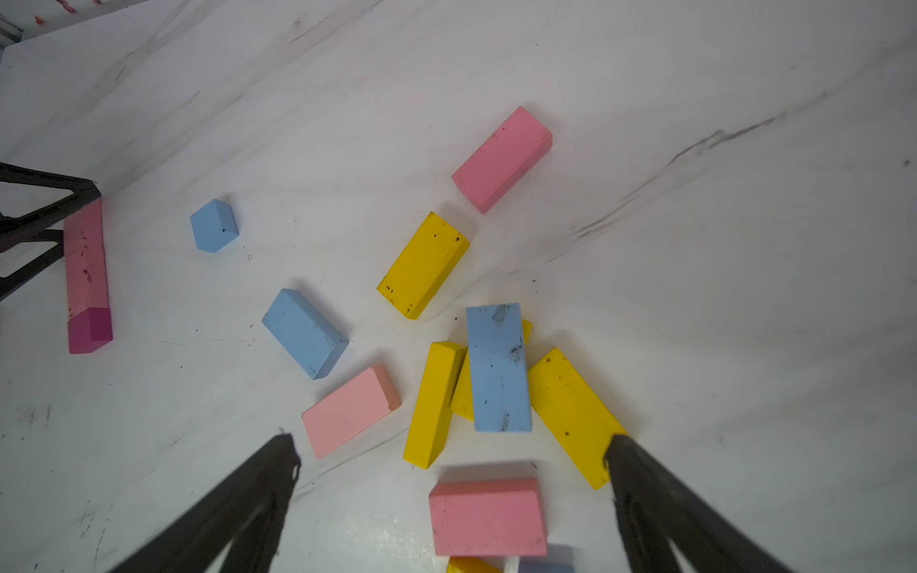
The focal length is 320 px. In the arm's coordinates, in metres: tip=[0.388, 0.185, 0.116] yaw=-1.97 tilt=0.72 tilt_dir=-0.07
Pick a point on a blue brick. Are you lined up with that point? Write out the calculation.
Blue brick: pixel (498, 367)
Where the gripper would land if lowered straight down: (489, 411)
Gap right in the picture ≈ 0.005 m
Gap up in the picture ≈ 0.021 m
Picture right, in the arm's axes = (cos(yaw), sin(yaw)) = (cos(-1.97), sin(-1.97)) = (-0.389, -0.921)
Picture up, in the arm's axes = (-sin(yaw), cos(yaw)) = (0.921, -0.389)
Move = gap right · picture right + gap up · picture up = 0.005 · (-0.389, -0.921) + 0.021 · (0.921, -0.389) = (0.017, -0.013) m
Target = tip + move = (0.388, 0.185) + (0.017, -0.013) = (0.405, 0.172) m
Length of the move = √(0.017² + (-0.013)²) = 0.021 m
Lined up (within 0.02 m)? 0.021 ≥ 0.02, so no
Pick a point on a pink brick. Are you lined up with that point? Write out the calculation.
Pink brick: pixel (489, 516)
Where the gripper would land if lowered straight down: (489, 411)
Gap right in the picture ≈ -0.004 m
Gap up in the picture ≈ -0.053 m
Picture right, in the arm's axes = (cos(yaw), sin(yaw)) = (cos(-1.97), sin(-1.97)) = (-0.389, -0.921)
Picture up, in the arm's axes = (-sin(yaw), cos(yaw)) = (0.921, -0.389)
Move = gap right · picture right + gap up · picture up = -0.004 · (-0.389, -0.921) + (-0.053) · (0.921, -0.389) = (-0.047, 0.024) m
Target = tip + move = (0.388, 0.185) + (-0.047, 0.024) = (0.341, 0.209) m
Length of the move = √((-0.047)² + 0.024²) = 0.053 m
Lined up (within 0.02 m)? 0.053 ≥ 0.02, so no
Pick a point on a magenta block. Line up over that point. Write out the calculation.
Magenta block: pixel (89, 329)
Where the gripper would land if lowered straight down: (489, 411)
Gap right in the picture ≈ -0.354 m
Gap up in the picture ≈ 0.042 m
Picture right, in the arm's axes = (cos(yaw), sin(yaw)) = (cos(-1.97), sin(-1.97)) = (-0.389, -0.921)
Picture up, in the arm's axes = (-sin(yaw), cos(yaw)) = (0.921, -0.389)
Move = gap right · picture right + gap up · picture up = -0.354 · (-0.389, -0.921) + 0.042 · (0.921, -0.389) = (0.176, 0.310) m
Target = tip + move = (0.388, 0.185) + (0.176, 0.310) = (0.564, 0.495) m
Length of the move = √(0.176² + 0.310²) = 0.356 m
Lined up to begin with (within 0.02 m)? 0.356 ≥ 0.02, so no
